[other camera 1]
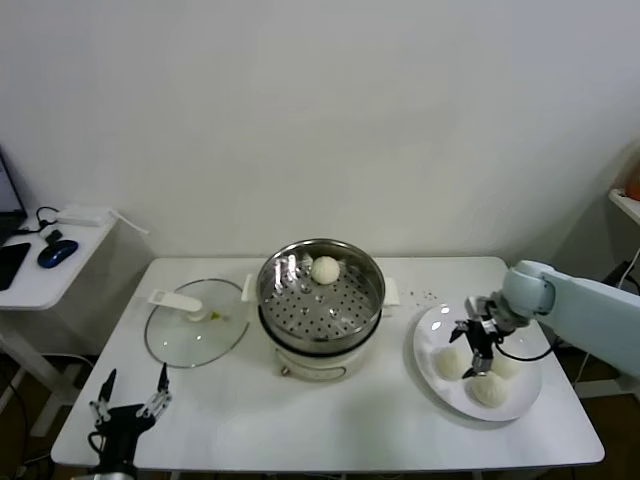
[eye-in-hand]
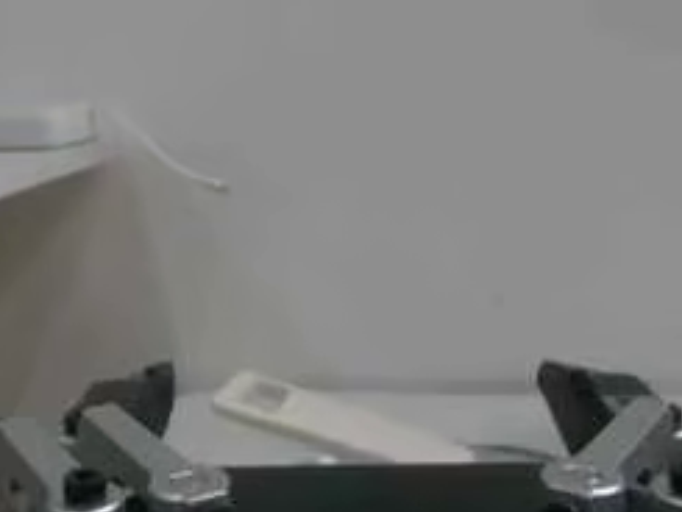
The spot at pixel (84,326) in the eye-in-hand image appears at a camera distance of 757mm.
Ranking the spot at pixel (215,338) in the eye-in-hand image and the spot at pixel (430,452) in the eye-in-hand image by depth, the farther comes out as the spot at pixel (215,338) in the eye-in-hand image.
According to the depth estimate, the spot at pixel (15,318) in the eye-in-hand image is 761mm from the camera.
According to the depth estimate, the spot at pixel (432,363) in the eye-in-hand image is 727mm from the camera.
